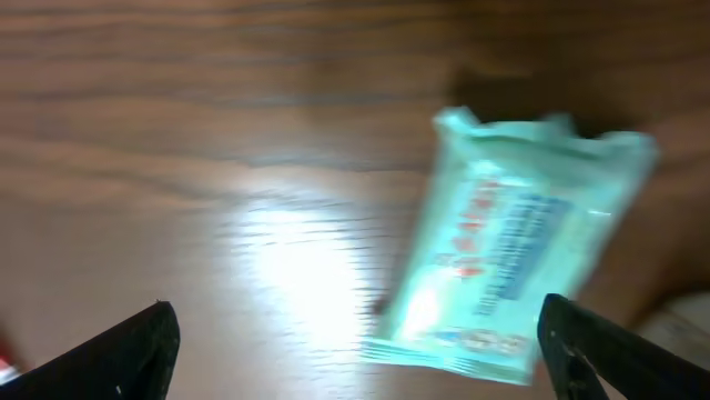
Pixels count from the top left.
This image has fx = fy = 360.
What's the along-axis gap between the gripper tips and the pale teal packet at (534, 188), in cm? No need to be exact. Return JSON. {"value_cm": 6}
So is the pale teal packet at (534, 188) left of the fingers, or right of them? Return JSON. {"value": "right"}
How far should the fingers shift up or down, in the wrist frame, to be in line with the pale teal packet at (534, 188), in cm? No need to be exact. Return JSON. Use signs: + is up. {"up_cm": 2}
